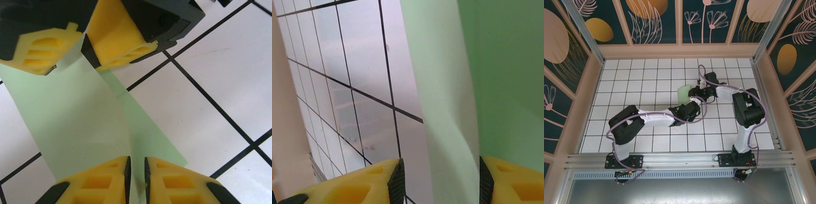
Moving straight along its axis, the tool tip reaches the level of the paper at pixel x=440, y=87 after 0.072 metres.
